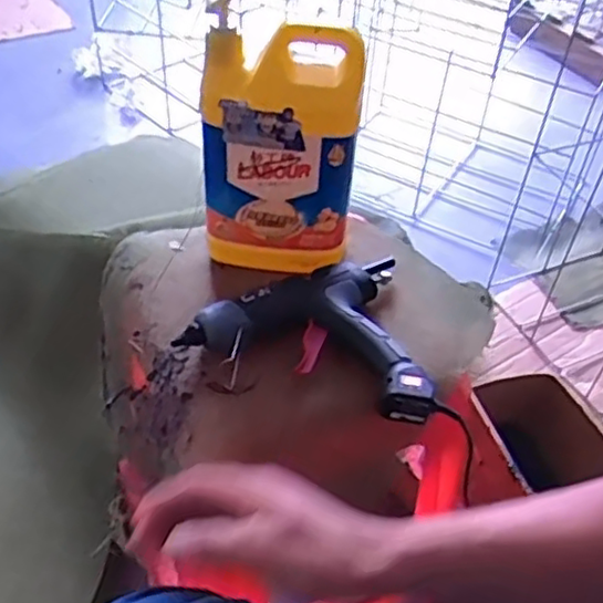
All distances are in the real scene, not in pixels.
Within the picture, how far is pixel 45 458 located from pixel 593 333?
91.0cm

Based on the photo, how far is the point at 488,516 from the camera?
0.467 meters

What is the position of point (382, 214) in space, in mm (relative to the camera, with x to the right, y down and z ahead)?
(175, -189, 1592)

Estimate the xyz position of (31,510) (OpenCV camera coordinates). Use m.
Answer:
(-0.385, 0.298, 1.050)

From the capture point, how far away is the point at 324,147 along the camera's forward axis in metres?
0.654

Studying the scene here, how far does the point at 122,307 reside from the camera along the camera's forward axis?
762 mm

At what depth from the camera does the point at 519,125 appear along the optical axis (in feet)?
5.926

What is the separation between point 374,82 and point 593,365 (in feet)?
3.112

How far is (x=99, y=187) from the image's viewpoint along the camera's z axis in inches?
53.90

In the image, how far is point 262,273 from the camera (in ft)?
2.549

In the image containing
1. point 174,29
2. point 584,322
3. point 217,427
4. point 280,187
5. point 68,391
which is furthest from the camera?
point 174,29

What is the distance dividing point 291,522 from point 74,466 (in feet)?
2.345

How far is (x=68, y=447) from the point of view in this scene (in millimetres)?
1081

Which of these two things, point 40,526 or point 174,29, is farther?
point 174,29

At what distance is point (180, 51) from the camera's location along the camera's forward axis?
6.013ft

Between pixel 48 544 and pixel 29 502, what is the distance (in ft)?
0.225

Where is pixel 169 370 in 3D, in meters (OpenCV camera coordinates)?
(-0.120, 0.063, 0.670)

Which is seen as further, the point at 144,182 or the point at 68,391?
the point at 144,182

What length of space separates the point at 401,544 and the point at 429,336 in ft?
1.060

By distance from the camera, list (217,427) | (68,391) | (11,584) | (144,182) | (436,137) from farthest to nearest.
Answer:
1. (436,137)
2. (144,182)
3. (68,391)
4. (11,584)
5. (217,427)

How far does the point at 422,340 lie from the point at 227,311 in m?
0.205

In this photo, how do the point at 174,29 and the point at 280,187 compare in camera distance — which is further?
the point at 174,29

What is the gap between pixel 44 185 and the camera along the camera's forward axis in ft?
4.376
